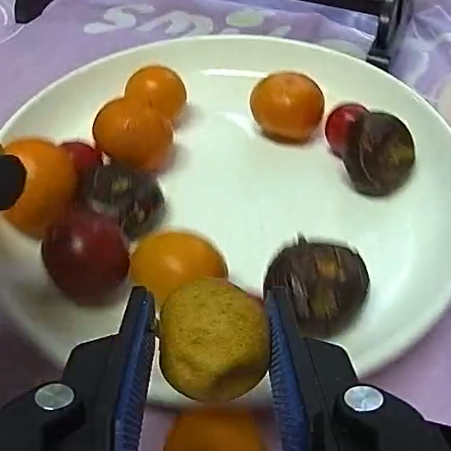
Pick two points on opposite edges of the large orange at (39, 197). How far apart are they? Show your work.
Actual size: about 4.8 cm
Edges: (39, 238), (41, 138)
Apparent size = sqrt((41 - 39)^2 + (238 - 138)^2) = 100 px
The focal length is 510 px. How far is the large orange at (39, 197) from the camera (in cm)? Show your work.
Depth = focal length * actual size / apparent size = 510 * 4.8 / 100 = 24.5 cm
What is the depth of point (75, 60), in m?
0.384
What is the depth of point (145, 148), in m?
0.262
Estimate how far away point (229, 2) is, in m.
0.443
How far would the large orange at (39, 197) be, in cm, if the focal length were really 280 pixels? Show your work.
Depth = focal length * actual size / apparent size = 280 * 4.8 / 100 = 13.4 cm
